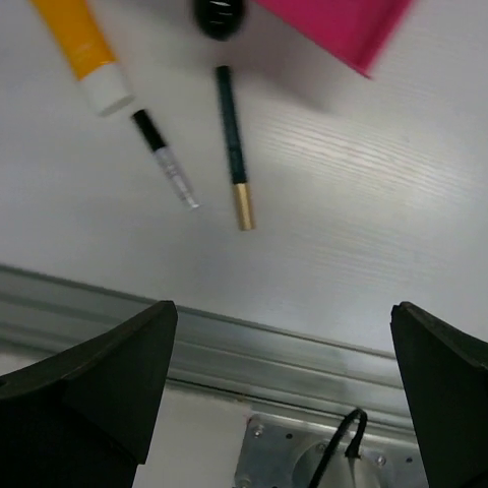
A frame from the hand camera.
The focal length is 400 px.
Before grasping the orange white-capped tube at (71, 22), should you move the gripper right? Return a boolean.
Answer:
False
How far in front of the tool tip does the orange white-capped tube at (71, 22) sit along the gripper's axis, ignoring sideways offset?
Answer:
~0.245 metres.
